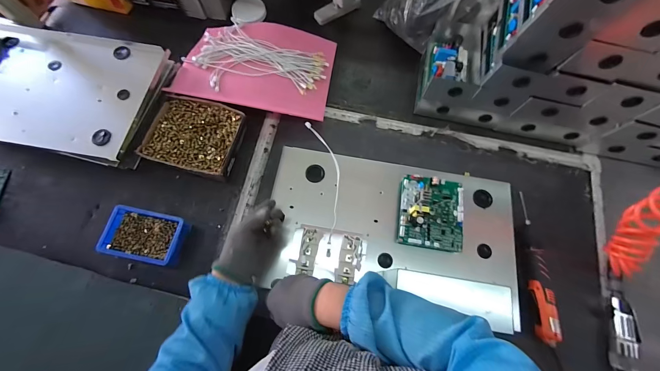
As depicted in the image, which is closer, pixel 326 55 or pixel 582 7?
pixel 582 7

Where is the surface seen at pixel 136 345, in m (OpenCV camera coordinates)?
(-0.490, 0.407, 0.705)

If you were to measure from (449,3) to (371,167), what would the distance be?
44.8cm

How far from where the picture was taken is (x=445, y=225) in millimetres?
570

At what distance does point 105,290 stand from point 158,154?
1.133 ft

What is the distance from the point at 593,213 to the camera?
2.266ft

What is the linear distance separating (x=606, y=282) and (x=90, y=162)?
1218 millimetres

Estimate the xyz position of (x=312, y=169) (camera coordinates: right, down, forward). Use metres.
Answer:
(-0.038, -0.035, 0.619)

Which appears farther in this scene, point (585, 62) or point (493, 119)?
point (493, 119)

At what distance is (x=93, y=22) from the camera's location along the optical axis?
0.837 m

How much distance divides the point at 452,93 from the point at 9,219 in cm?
104.7

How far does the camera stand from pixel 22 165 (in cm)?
68.0

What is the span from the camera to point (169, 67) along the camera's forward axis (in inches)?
27.54

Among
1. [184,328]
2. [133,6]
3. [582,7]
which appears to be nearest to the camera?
[184,328]

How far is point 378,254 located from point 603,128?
0.622m

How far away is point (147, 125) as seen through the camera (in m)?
0.668

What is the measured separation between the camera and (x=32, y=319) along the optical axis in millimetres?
596

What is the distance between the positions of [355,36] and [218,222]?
0.713 m

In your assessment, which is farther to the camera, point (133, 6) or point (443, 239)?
point (133, 6)

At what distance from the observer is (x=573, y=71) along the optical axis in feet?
1.749

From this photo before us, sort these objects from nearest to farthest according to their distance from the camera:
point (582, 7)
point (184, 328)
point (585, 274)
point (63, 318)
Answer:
point (184, 328) < point (582, 7) < point (63, 318) < point (585, 274)

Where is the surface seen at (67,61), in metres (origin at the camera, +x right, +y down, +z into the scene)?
(-0.645, -0.304, 0.683)

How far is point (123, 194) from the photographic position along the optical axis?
667mm
